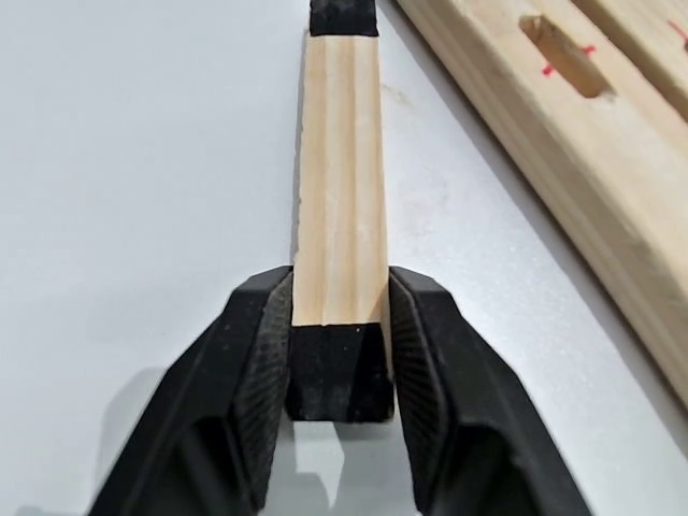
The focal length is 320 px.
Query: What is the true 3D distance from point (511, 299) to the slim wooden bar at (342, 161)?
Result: approx. 7.3 centimetres
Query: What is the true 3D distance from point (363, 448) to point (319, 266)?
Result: approx. 5.3 centimetres
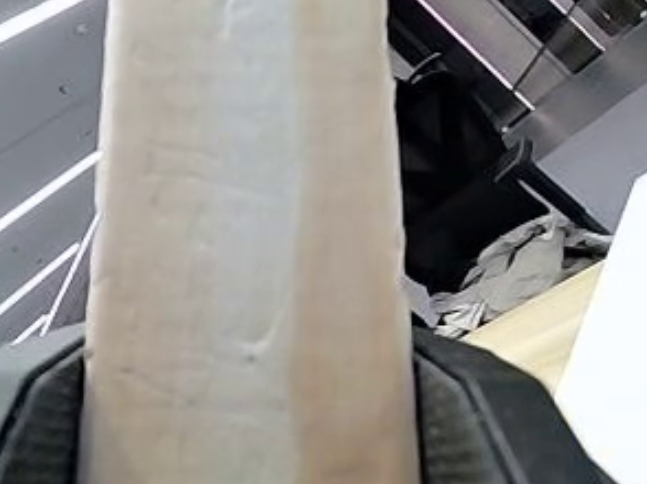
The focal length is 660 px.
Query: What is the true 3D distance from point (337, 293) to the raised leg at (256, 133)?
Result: approx. 2.3 centimetres
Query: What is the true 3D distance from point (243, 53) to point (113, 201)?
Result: approx. 2.6 centimetres
